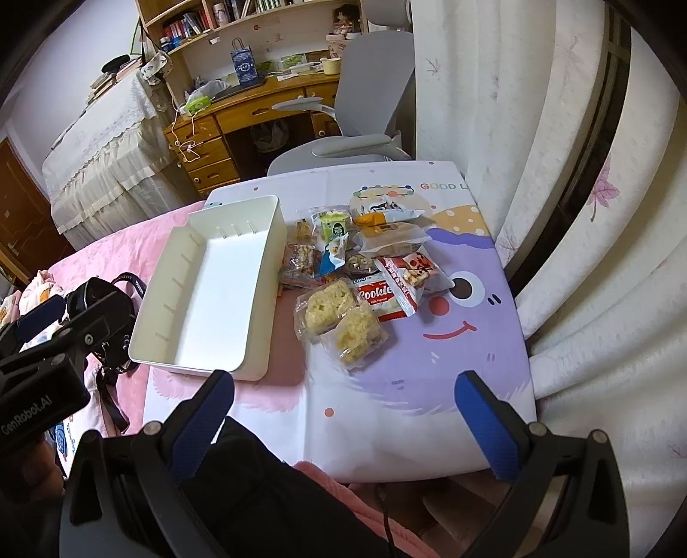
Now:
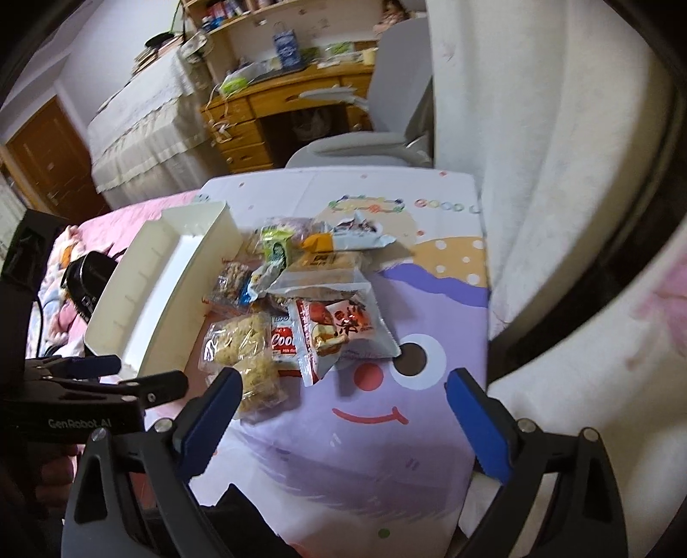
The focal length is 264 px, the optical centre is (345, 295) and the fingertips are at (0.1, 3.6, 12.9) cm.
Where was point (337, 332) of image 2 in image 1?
[419, 272]
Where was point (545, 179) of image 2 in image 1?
[533, 159]
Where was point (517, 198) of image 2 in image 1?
[507, 173]
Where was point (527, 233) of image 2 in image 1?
[523, 190]
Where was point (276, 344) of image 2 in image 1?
[364, 298]
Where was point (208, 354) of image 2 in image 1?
[300, 324]
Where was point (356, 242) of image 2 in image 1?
[400, 216]
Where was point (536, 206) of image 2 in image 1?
[527, 174]
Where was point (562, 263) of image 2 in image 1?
[546, 202]
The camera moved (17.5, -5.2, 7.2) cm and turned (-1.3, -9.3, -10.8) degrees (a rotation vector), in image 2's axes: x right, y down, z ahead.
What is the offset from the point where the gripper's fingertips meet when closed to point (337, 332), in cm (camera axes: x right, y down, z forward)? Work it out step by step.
Match in image 1: (419, 272)
Lens distortion: small
Without the rotation = (419, 272) rotated by (1.3, 9.3, 10.8) degrees = (472, 284)
Shift in x = 472 − 337 = 135 px
Pixels from centre = 472 − 345 = 127 px
Depth = (focal length × move right − pixels from centre × move ahead) ÷ shift = (264 × 17.5 − 127 × 7.2) ÷ 135 = (4620 − 914.4) ÷ 135 = 3705.6 ÷ 135 = 27.4 cm
Right of the camera = (x − centre x) × depth ÷ focal length = (337 − 345) × 27.4 ÷ 264 = -0.8 cm
Down from the camera = (y − centre y) × depth ÷ focal length = (332 − 295) × 27.4 ÷ 264 = 3.8 cm
From the fingertips = (right, down, depth) − fingertips = (-0.8, 3.8, 27.4) − (0.1, 3.6, 12.9) = (-0.9, 0.2, 14.5) cm
If I closed now, would that point be between the fingertips? no
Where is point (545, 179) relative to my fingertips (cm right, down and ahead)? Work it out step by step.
Match in image 1: (533, 159)
Lens distortion: too large to triangulate
Depth ≈ 12.1 cm
Right of the camera ≈ 13.0 cm
Down from the camera ≈ -7.5 cm
From the fingertips = (right, down, depth) − fingertips = (13.0, -7.5, 12.1) − (0.1, 3.6, 12.9) = (12.9, -11.1, -0.8) cm
If I closed now, would that point be between the fingertips? no
